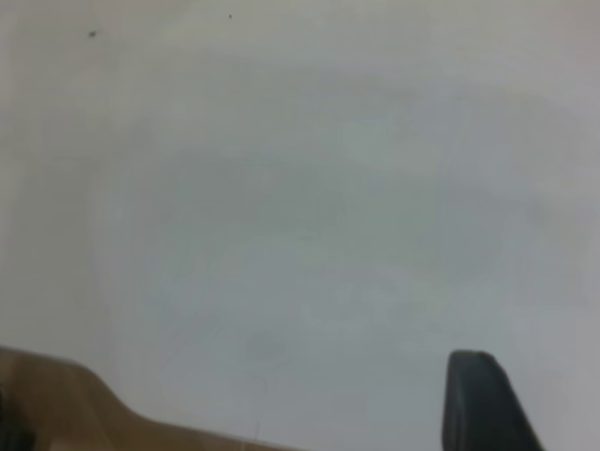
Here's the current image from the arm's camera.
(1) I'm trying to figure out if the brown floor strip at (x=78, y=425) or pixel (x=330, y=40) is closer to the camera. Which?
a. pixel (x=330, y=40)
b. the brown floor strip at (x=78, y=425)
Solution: a
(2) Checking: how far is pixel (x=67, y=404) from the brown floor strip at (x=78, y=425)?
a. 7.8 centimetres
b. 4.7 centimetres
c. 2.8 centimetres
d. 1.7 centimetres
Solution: b
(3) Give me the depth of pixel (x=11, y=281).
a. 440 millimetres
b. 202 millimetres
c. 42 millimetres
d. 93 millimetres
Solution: a
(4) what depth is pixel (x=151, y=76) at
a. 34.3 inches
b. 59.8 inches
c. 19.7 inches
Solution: c
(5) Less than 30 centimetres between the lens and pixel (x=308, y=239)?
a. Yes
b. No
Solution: b
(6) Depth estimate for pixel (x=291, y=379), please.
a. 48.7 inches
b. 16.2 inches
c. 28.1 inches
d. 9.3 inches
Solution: b
